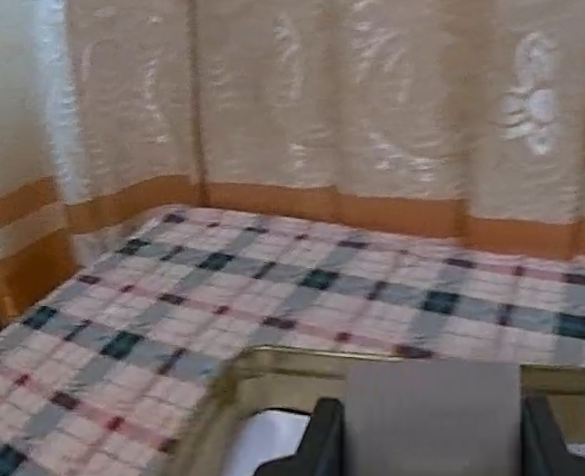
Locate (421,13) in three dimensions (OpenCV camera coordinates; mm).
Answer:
(80, -152, 345)

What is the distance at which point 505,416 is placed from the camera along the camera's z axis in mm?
100

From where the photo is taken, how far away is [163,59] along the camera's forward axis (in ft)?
1.426

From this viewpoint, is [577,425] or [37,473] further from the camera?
[37,473]

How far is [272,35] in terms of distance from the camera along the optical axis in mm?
392

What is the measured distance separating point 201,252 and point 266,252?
5.2cm

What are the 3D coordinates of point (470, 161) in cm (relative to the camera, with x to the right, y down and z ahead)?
(12.3, -5.5, 37.2)

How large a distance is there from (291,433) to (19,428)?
155 mm

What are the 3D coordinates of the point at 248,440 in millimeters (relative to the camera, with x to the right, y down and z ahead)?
(-21, 85, 227)

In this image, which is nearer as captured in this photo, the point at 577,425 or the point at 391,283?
the point at 577,425

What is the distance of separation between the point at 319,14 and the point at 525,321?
0.250 meters

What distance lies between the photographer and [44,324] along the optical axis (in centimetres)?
35.3

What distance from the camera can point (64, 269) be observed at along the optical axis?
626 millimetres

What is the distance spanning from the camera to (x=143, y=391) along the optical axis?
28.6 centimetres

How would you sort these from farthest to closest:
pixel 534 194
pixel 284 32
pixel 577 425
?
pixel 284 32 > pixel 534 194 > pixel 577 425

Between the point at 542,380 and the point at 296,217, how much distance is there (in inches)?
11.21

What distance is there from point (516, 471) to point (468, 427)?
0.54 inches

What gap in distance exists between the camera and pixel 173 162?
48.9 centimetres

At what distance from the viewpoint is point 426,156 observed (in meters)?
0.390

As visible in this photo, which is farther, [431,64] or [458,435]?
[431,64]

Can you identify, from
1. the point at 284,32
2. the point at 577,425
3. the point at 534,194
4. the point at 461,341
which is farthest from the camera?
the point at 284,32

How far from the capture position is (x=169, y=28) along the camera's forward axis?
421 mm

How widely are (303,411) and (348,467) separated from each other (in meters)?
0.139
